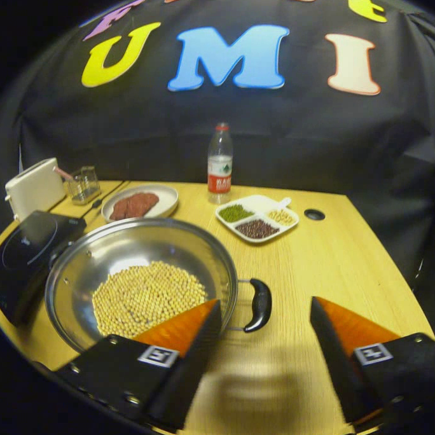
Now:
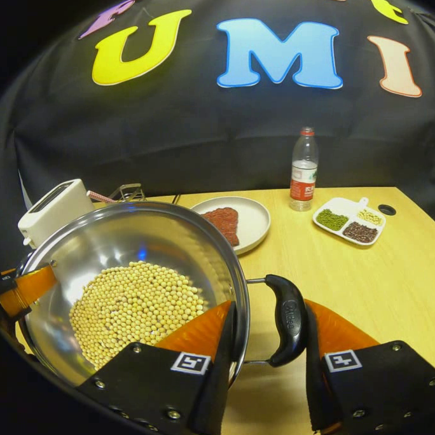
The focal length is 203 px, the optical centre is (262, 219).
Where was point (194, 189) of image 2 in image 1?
[141, 178]
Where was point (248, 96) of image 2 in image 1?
[192, 97]
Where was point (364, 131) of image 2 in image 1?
[303, 131]
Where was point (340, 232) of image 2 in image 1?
[233, 225]
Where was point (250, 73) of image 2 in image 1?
[196, 77]
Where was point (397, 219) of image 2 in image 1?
[321, 225]
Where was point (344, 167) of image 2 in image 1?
[278, 168]
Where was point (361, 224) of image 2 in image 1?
[266, 222]
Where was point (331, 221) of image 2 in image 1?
[234, 215]
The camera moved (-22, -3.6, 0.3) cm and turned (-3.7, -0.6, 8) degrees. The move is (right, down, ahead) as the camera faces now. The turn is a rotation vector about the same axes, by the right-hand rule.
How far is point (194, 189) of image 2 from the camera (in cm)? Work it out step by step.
In image 1: (141, 178)
Lens distortion: too large to triangulate
Depth by eye ≈ 59.7 cm
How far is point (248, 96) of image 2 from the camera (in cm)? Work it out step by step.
In image 1: (192, 97)
Lens distortion: too large to triangulate
Depth by eye ≈ 43.7 cm
